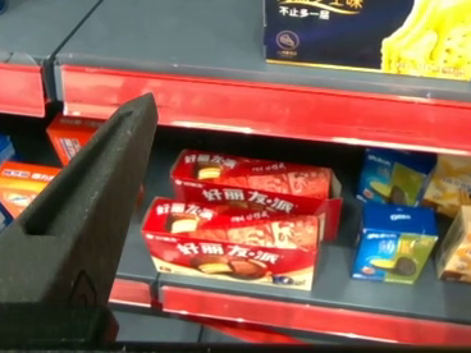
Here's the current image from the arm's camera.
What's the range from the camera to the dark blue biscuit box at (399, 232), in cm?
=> About 46.6 cm.
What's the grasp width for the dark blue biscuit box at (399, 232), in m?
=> About 0.082 m.
